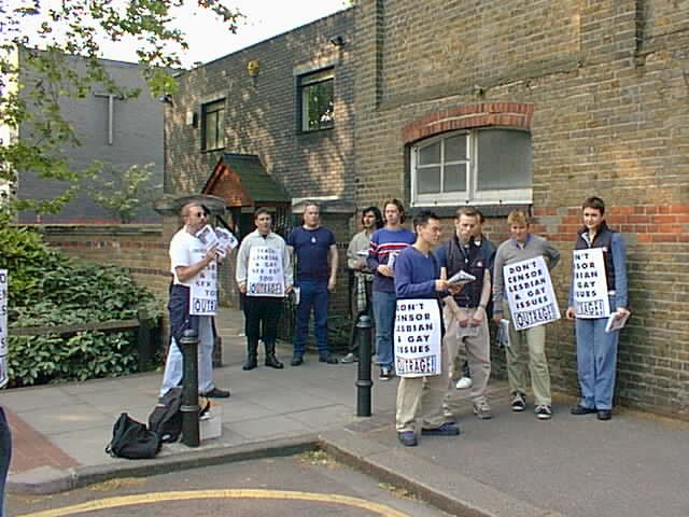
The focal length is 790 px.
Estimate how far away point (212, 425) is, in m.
6.590
